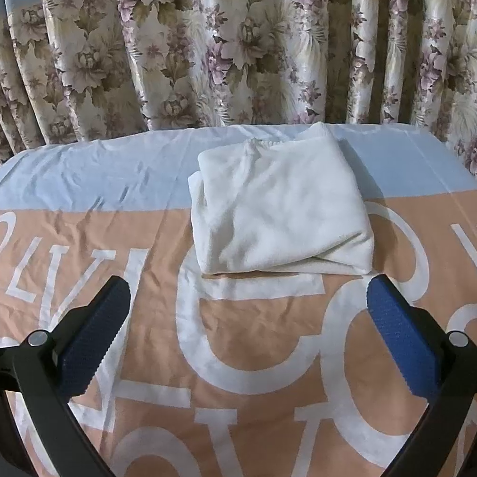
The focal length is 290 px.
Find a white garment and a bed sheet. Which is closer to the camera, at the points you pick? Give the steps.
White garment: pixel (272, 206), depth ≈ 31.2 cm
Bed sheet: pixel (251, 389), depth ≈ 20.1 cm
Comparison: 20.1 < 31.2
Closer to the camera: bed sheet
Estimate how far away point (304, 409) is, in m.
0.182
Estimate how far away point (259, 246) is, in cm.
27.8
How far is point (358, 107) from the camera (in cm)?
66.7
